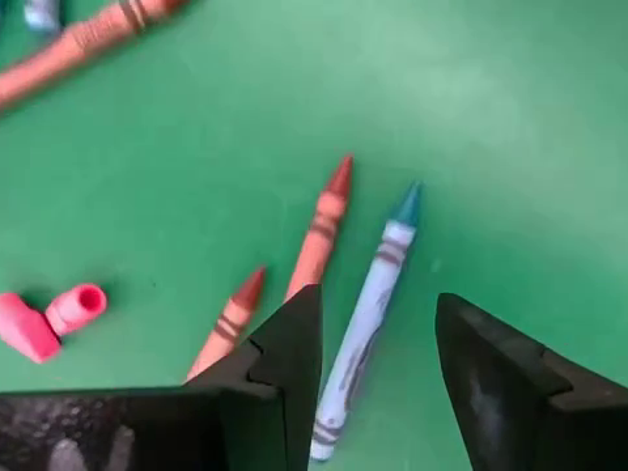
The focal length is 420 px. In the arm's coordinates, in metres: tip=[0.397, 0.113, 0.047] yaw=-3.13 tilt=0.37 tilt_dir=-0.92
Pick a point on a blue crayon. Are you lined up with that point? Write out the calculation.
Blue crayon: at (365, 314)
Going straight down, the gripper lands at: (398, 295)
Gap right in the image ≈ -0.010 m
Gap up in the image ≈ -0.006 m
Image right, in the arm's axes = (cos(yaw), sin(yaw)) = (cos(-3.13), sin(-3.13)) = (-1.000, -0.012)
Image up, in the arm's axes = (-sin(yaw), cos(yaw)) = (0.012, -1.000)
Move = gap right * image right + gap up * image up = -0.010 * (-1.000, -0.012) + (-0.006) * (0.012, -1.000) = (0.010, 0.006) m
Goal = tip + move = (0.397, 0.113) + (0.010, 0.006) = (0.407, 0.119) m
Distance to move = sqrt(0.010^2 + 0.006^2) = 0.012 m
Lined up (within 0.02 m)? 0.012 < 0.02, so yes
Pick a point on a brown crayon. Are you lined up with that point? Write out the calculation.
Brown crayon: at (322, 229)
Going straight down, the gripper lands at: (398, 295)
Gap right in the image ≈ -0.023 m
Gap up in the image ≈ 0.019 m
Image right, in the arm's axes = (cos(yaw), sin(yaw)) = (cos(-3.13), sin(-3.13)) = (-1.000, -0.012)
Image up, in the arm's axes = (-sin(yaw), cos(yaw)) = (0.012, -1.000)
Move = gap right * image right + gap up * image up = -0.023 * (-1.000, -0.012) + 0.019 * (0.012, -1.000) = (0.023, -0.019) m
Goal = tip + move = (0.397, 0.113) + (0.023, -0.019) = (0.420, 0.094) m
Distance to move = sqrt(0.023^2 + (-0.019)^2) = 0.030 m
Lined up (within 0.02 m)? 0.030 >= 0.02, so no
